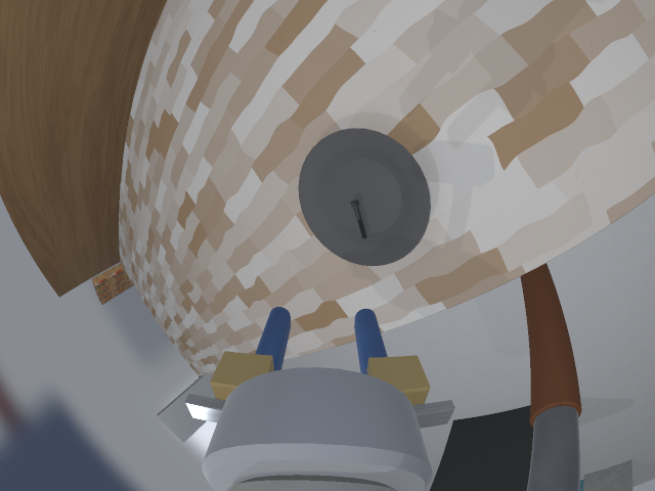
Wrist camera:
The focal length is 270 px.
Query: Range to the bolt at (358,217)?
Options: 29cm | 4cm | 15cm | 7cm
Result: 29cm
Query: Could you estimate how far the plate at (376,190) is from the camera?
Options: 28cm | 56cm | 14cm | 7cm
Result: 28cm
Query: How far into the scene is the spot at pixel (167,408), counting from the camera?
Options: 270cm | 141cm | 73cm
Result: 141cm
Query: From this vantage point, how far off is the spot at pixel (548,255)?
Options: 21cm | 8cm | 33cm | 13cm
Result: 21cm
Query: Find the depth of the spot at pixel (129,244).
Options: 170cm | 332cm | 87cm
Result: 87cm
Query: Tell me the distance from the viewpoint to the spot at pixel (445,269).
Options: 28cm | 10cm | 6cm | 17cm
Result: 28cm
Query: Estimate the real-world distance between the spot at pixel (167,408) and the plate at (376,190).
Options: 387cm | 737cm | 204cm | 1402cm
Result: 204cm
Query: i need the depth for the spot at pixel (204,60)
Options: 66cm | 32cm
Result: 32cm
